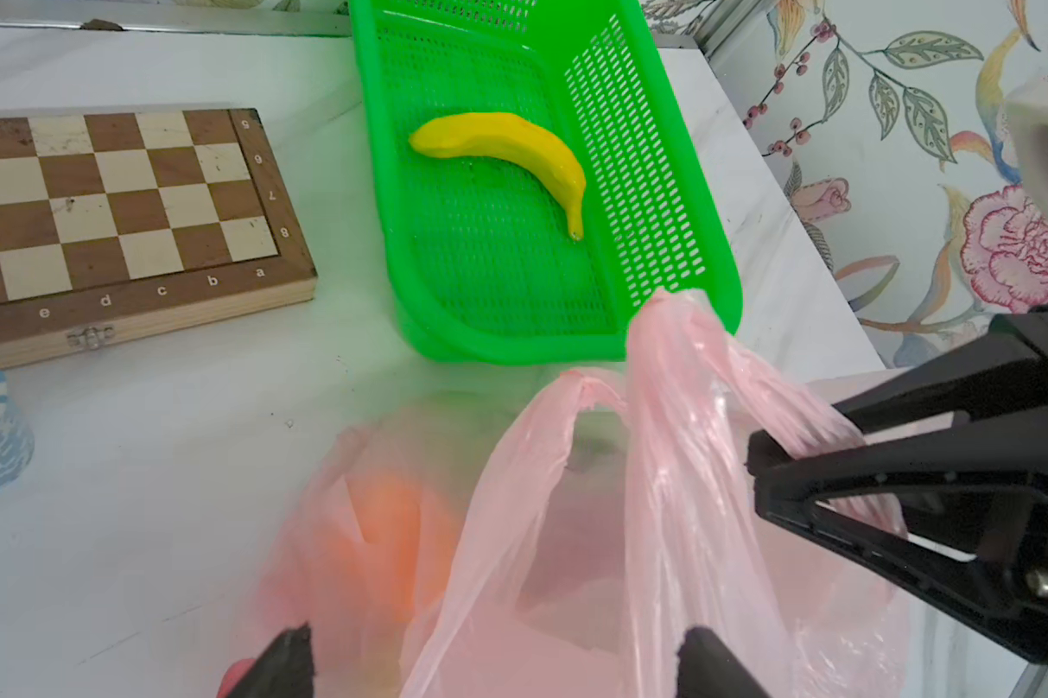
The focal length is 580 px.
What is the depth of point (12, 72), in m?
0.351
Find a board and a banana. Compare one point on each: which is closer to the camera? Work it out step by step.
Board: pixel (6, 215), depth ~ 29.1 cm
Banana: pixel (501, 143), depth ~ 46.8 cm
Compare the depths: 29.1 < 46.8
Closer: board
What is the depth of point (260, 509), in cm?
31.8
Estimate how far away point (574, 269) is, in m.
0.487
